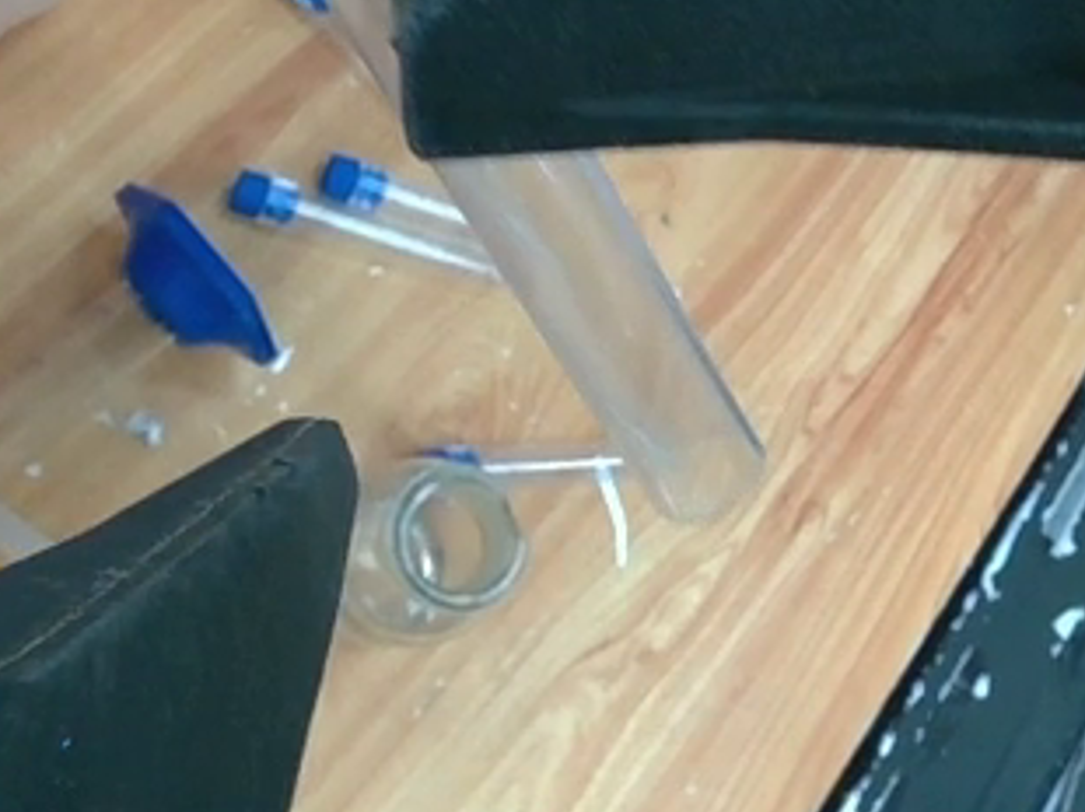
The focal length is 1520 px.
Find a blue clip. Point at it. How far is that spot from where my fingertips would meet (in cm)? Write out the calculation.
Where the fingertips would meet: at (722, 467), depth ≈ 14.9 cm
Blue clip: at (194, 295), depth ≈ 37.6 cm
Ahead = object depth - fingertip depth = 37.6 - 14.9 = 22.7 cm
Right of the fingertips ≈ -13.3 cm
Down from the fingertips ≈ -1.4 cm
Total distance = √(ahead² + right² + down²) = √(22.7² + (-13.3)² + (-1.4)²) = 26.3 cm
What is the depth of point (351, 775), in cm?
40.3
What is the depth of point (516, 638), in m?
0.434
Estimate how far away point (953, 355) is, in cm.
53.4
